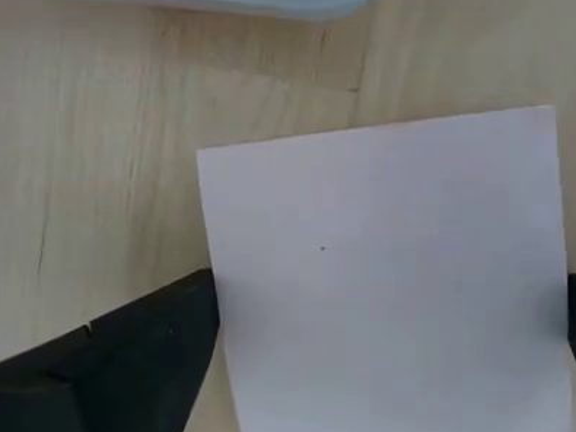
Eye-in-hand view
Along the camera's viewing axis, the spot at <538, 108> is 9.4 cm out.
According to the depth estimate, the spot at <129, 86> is 10.9 cm from the camera.
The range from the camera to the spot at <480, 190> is 9.8 cm.
